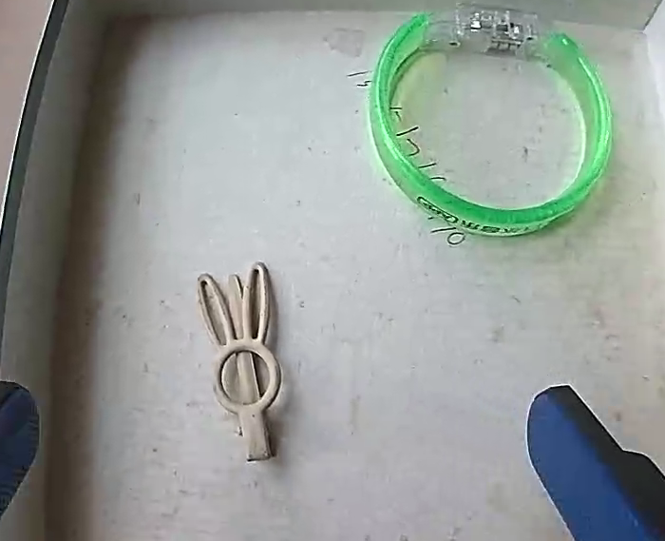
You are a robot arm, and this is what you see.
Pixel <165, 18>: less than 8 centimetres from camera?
No.
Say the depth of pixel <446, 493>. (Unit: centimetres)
About 15.7 centimetres.
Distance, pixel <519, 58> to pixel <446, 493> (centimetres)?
About 14.0 centimetres.
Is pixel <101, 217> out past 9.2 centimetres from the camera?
Yes.
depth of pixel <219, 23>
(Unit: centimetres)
About 18.7 centimetres.
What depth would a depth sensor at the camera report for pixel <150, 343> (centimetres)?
About 16.7 centimetres.
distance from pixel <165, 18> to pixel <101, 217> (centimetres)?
About 7.5 centimetres.
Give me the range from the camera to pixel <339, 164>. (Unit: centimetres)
About 17.6 centimetres.
